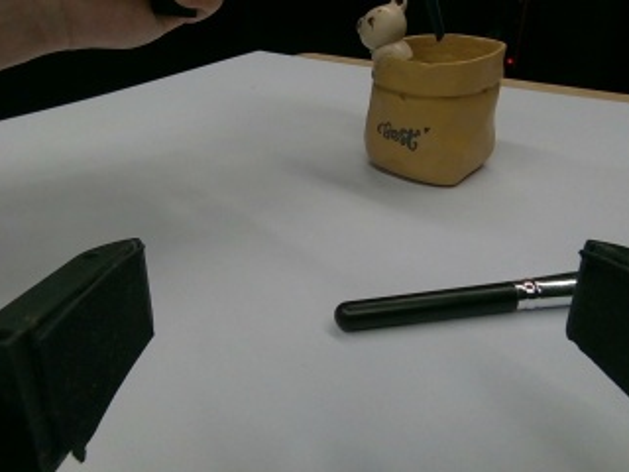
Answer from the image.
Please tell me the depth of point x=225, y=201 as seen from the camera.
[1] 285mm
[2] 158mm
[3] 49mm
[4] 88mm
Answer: 1
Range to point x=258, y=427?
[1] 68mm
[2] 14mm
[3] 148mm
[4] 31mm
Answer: 3
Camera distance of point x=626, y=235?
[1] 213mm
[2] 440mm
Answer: 1
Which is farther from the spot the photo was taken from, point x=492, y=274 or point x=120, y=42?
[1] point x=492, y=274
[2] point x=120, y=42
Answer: 2
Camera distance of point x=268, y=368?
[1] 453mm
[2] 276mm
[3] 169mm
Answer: 3
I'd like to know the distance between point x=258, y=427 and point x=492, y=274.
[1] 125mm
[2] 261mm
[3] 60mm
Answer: 1
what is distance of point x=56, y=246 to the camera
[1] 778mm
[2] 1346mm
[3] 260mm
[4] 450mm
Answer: 3
